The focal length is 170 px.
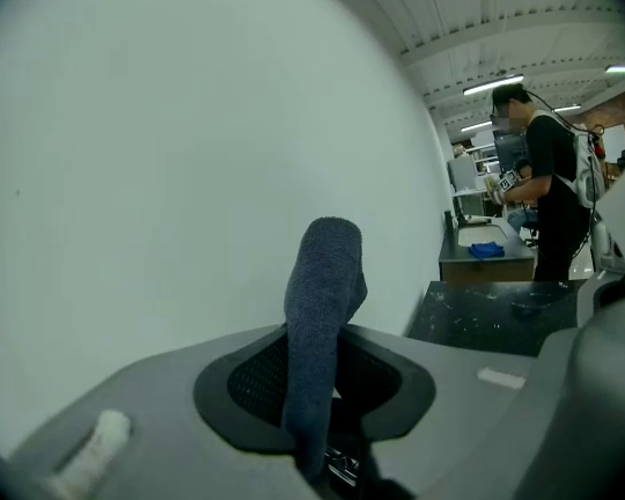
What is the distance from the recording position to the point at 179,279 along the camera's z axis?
96 mm

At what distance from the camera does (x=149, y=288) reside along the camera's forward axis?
82mm

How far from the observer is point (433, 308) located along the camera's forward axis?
37.4cm

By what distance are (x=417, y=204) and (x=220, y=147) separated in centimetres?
58.6

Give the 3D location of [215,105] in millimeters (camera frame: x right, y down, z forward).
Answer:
(-84, -126, 113)

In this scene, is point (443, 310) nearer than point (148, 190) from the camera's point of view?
No

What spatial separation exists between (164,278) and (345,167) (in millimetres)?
252

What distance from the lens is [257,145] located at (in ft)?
0.469

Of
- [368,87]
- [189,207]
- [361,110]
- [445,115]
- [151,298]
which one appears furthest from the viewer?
[445,115]

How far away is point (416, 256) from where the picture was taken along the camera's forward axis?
0.458 meters

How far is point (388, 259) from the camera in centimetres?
31.6

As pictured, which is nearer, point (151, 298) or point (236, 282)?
point (151, 298)

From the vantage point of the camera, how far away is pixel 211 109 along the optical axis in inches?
4.34

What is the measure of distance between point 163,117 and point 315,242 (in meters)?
0.147

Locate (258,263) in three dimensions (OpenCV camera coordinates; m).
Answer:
(-0.044, 0.011, 0.139)

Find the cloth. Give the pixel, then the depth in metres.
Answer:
[322, 307], 0.094 metres

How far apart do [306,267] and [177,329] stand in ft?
0.308

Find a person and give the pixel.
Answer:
(550, 178)

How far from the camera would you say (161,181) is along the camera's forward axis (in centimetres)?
8.8
